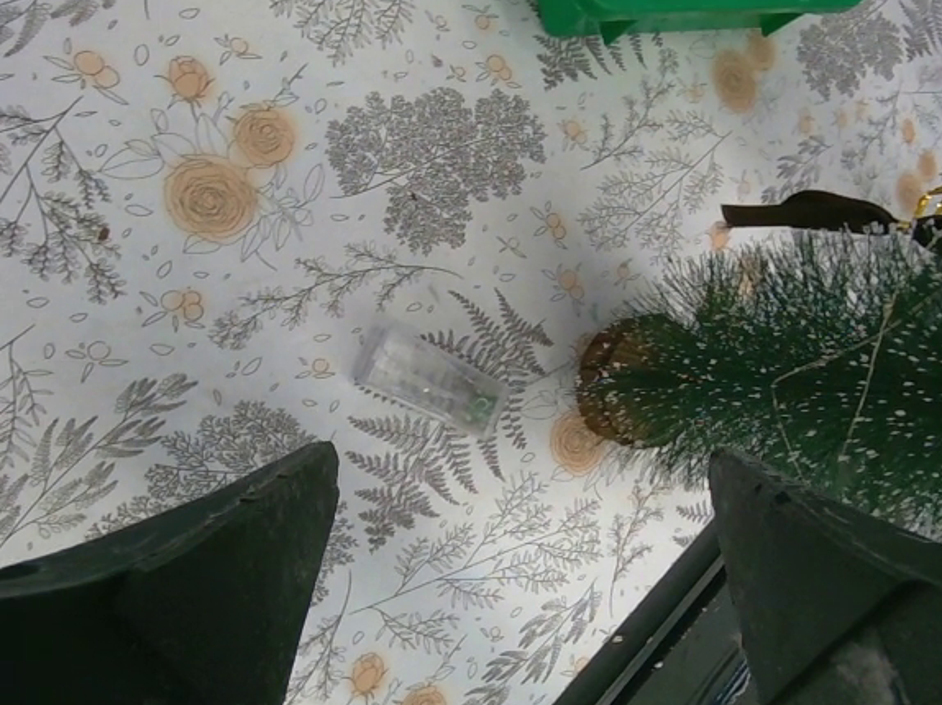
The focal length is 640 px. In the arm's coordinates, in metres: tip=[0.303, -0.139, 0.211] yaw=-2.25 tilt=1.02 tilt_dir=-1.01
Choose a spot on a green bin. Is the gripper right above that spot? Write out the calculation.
Green bin: at (578, 7)
Spot straight below the gripper: (338, 439)
Gap right in the image ≈ 0.104 m
Gap up in the image ≈ 0.229 m
Image right, in the arm's axes = (cos(yaw), sin(yaw)) = (cos(-2.25), sin(-2.25)) = (-0.628, -0.778)
Image up, in the arm's axes = (-sin(yaw), cos(yaw)) = (0.778, -0.628)
Move = gap right * image right + gap up * image up = 0.104 * (-0.628, -0.778) + 0.229 * (0.778, -0.628) = (0.113, -0.225) m
Target = tip + move = (0.303, -0.139) + (0.113, -0.225) = (0.416, -0.364) m
Length of the move = sqrt(0.113^2 + (-0.225)^2) = 0.252 m
Lined up (within 0.02 m)? 0.252 >= 0.02, so no
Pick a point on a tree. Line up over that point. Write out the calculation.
Tree: at (877, 364)
Spot straight below the gripper: (338, 439)
Gap right in the image ≈ 0.093 m
Gap up in the image ≈ 0.025 m
Image right, in the arm's axes = (cos(yaw), sin(yaw)) = (cos(-2.25), sin(-2.25)) = (-0.628, -0.778)
Image up, in the arm's axes = (-sin(yaw), cos(yaw)) = (0.778, -0.628)
Move = gap right * image right + gap up * image up = 0.093 * (-0.628, -0.778) + 0.025 * (0.778, -0.628) = (-0.039, -0.088) m
Target = tip + move = (0.303, -0.139) + (-0.039, -0.088) = (0.264, -0.227) m
Length of the move = sqrt((-0.039)^2 + (-0.088)^2) = 0.096 m
Lined up before the move (within 0.02 m)? 0.096 >= 0.02, so no
